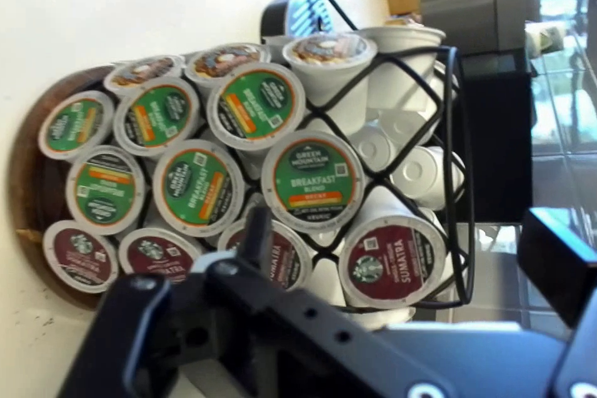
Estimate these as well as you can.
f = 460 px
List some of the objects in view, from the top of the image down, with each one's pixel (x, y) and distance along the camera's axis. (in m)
- white coffee pod: [324, 63]; 0.230 m
- white coffee pod: [208, 69]; 0.258 m
- white coffee pod: [125, 76]; 0.281 m
- white coffee pod: [391, 87]; 0.242 m
- white coffee pod: [256, 104]; 0.232 m
- white coffee pod: [159, 113]; 0.254 m
- white coffee pod: [82, 122]; 0.278 m
- white coffee pod: [371, 143]; 0.248 m
- white coffee pod: [312, 182]; 0.218 m
- white coffee pod: [105, 186]; 0.258 m
- white coffee pod: [198, 188]; 0.237 m
- white coffee pod: [167, 253]; 0.253 m
- white coffee pod: [391, 257]; 0.215 m
- white coffee pod: [85, 261]; 0.279 m

